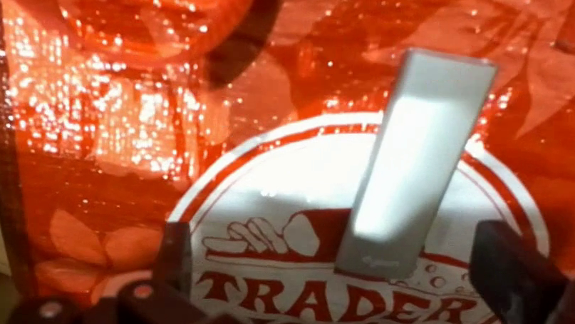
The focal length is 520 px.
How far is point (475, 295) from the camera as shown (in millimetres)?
228

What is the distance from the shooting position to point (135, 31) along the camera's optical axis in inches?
6.83

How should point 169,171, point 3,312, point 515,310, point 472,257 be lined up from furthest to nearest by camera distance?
point 3,312
point 169,171
point 472,257
point 515,310

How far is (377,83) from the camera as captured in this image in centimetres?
18.3

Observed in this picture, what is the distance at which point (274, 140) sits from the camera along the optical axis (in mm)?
191

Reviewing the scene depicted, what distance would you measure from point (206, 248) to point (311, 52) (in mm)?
88

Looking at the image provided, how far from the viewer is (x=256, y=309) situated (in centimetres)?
23.0

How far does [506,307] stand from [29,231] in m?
0.180

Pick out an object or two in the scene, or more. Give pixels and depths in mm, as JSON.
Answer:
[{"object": "orange bag", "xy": [322, 74], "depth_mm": 182}]

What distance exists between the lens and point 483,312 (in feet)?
0.786

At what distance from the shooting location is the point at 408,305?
229 millimetres

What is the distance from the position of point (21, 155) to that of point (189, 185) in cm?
6.6

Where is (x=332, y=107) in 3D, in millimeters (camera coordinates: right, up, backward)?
(15, 19, -186)

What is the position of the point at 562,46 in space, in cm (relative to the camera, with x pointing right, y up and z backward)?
(8.7, 3.6, -17.8)

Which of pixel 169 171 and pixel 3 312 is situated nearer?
pixel 169 171

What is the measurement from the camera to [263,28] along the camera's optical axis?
0.572 feet

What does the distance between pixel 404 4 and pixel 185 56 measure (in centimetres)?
7.2
